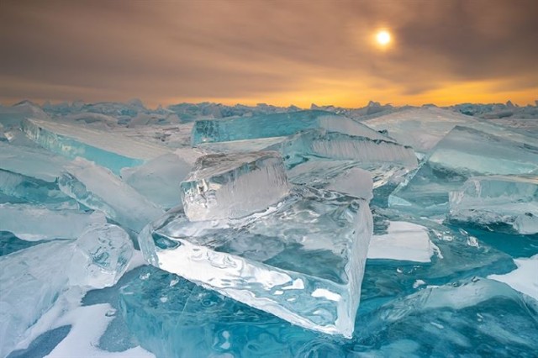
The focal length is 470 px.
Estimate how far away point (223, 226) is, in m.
2.41
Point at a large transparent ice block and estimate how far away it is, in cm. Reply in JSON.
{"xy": [276, 256], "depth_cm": 212.5}
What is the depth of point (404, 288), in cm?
234.6
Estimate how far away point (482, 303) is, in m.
2.20
